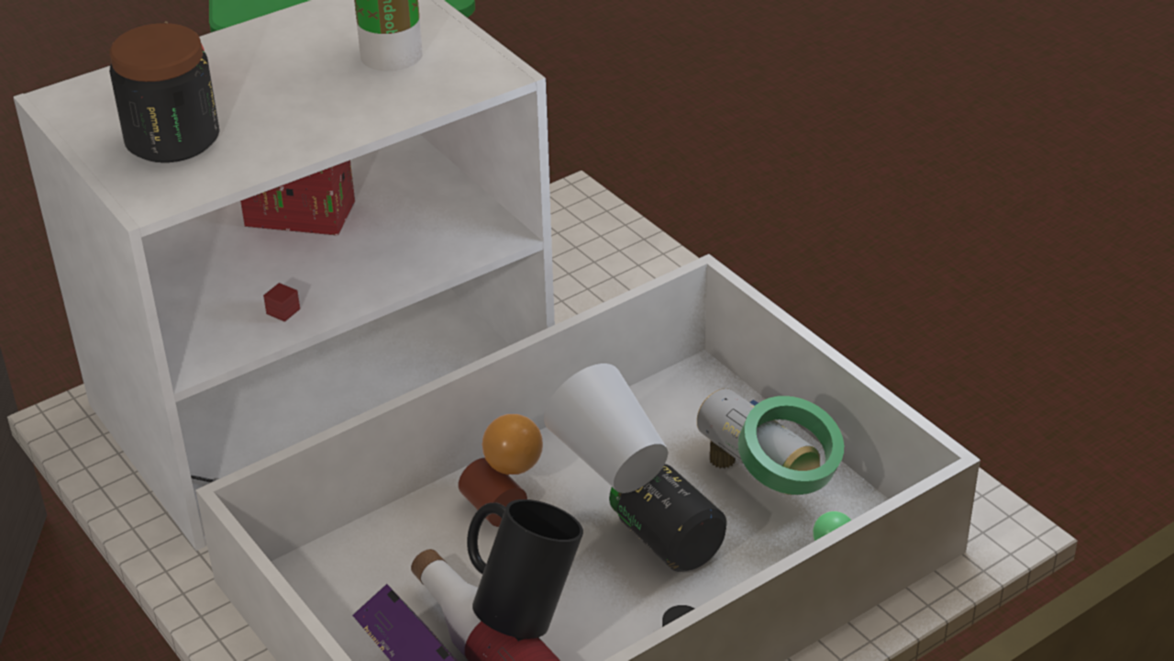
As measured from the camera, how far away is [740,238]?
3349 mm

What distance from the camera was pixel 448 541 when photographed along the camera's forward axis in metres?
1.816

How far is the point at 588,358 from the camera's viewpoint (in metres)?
1.927

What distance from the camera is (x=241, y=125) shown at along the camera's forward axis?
1.706 metres

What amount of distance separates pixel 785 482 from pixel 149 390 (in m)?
0.600

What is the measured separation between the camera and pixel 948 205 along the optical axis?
3.416 metres

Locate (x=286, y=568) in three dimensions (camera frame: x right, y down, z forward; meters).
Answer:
(-0.288, 0.228, 1.792)

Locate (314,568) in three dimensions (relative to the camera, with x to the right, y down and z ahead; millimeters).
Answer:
(-262, 228, 1791)

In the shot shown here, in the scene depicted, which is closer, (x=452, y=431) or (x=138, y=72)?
(x=138, y=72)

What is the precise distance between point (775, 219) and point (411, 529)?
5.545 ft

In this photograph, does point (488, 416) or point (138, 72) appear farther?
point (488, 416)

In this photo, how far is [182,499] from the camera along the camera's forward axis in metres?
1.783

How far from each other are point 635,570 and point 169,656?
3.477 feet

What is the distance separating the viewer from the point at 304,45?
1816 millimetres

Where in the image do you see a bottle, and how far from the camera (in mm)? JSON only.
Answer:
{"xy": [464, 618], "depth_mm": 1666}

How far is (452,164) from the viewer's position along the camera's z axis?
1.983 m

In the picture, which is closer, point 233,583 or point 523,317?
point 233,583

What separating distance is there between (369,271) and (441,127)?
8.54 inches
